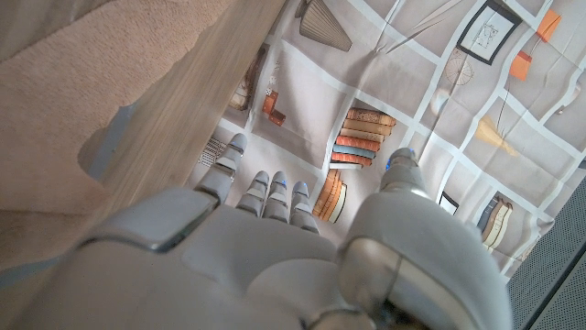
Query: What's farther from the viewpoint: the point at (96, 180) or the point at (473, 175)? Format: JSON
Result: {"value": "point at (473, 175)"}
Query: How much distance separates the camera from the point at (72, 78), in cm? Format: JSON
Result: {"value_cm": 13.2}
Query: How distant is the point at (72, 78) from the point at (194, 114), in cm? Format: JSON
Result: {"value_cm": 18.7}
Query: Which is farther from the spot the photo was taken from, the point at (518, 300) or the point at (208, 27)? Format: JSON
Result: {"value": "point at (518, 300)"}
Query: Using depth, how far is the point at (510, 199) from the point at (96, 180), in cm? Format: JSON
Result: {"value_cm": 83.8}
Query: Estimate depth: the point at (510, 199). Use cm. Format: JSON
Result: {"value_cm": 54.1}
